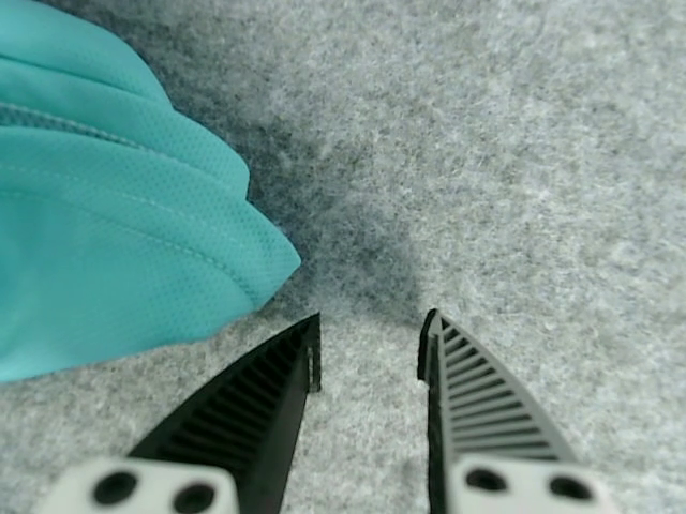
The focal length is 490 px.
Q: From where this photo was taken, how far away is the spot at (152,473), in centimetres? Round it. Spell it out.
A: seven centimetres
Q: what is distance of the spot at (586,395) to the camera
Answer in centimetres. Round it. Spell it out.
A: thirteen centimetres
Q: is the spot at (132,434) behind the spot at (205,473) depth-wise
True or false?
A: true
